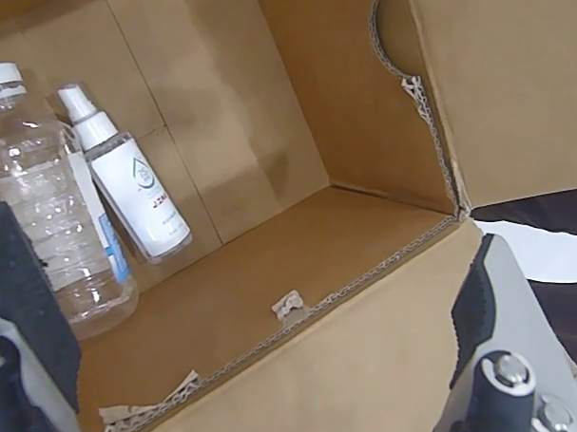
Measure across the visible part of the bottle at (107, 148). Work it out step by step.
Actual span ≈ 13.9 cm
Edges: (68, 85), (173, 254)
Span in the image = sqrt((173 - 68)^2 + (254 - 85)^2) = 199 px
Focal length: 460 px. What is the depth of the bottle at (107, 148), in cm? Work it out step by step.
Depth = focal length * actual span / span in the image = 460 * 13.9 / 199 = 32.1 cm
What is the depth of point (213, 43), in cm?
36.0
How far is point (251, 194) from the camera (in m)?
0.393
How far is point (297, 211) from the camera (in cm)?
38.8
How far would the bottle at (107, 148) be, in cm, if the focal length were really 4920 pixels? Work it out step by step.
Depth = focal length * actual span / span in the image = 4920 * 13.9 / 199 = 343.7 cm
